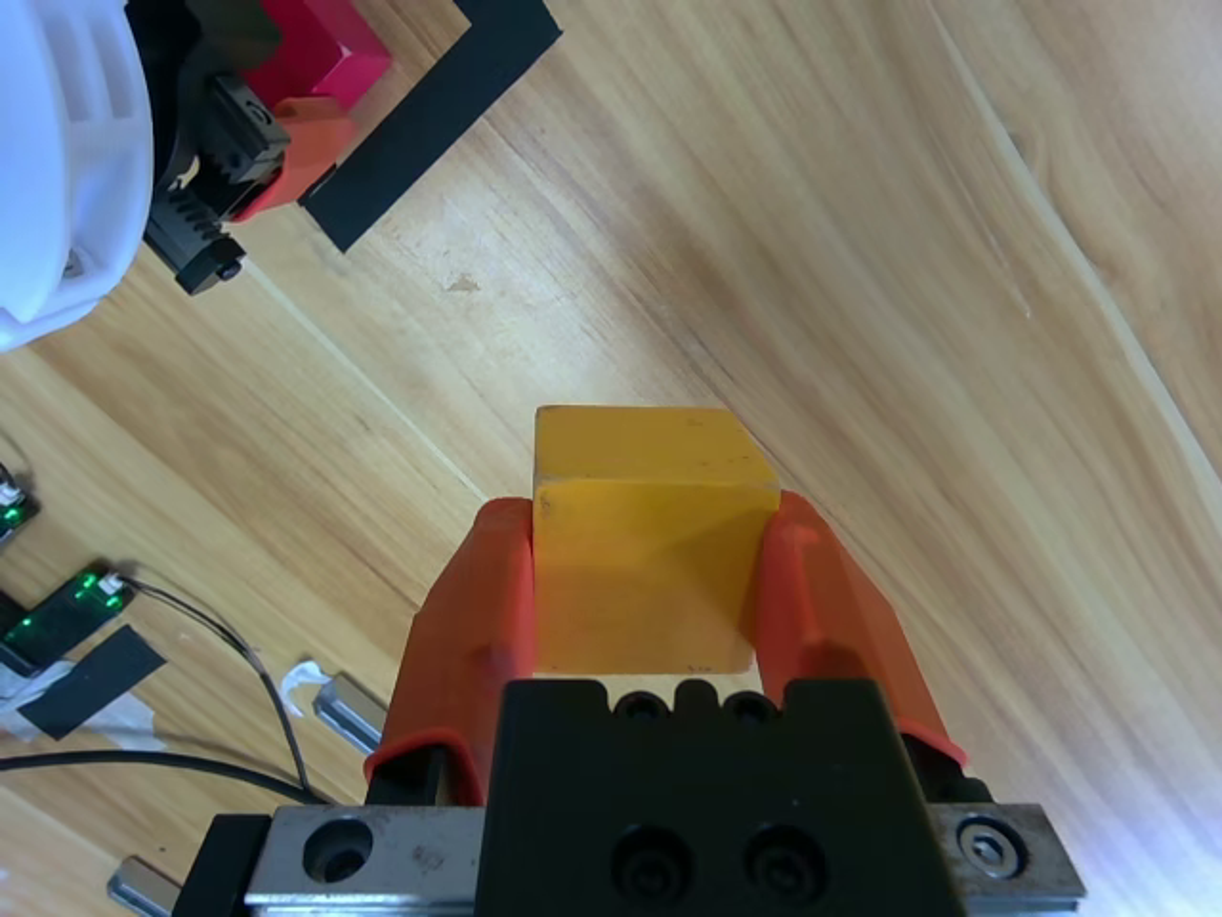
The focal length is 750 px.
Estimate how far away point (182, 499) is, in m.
0.304
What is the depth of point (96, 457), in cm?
29.8
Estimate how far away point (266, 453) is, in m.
0.293
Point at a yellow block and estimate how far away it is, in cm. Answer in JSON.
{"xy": [655, 497], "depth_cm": 12.5}
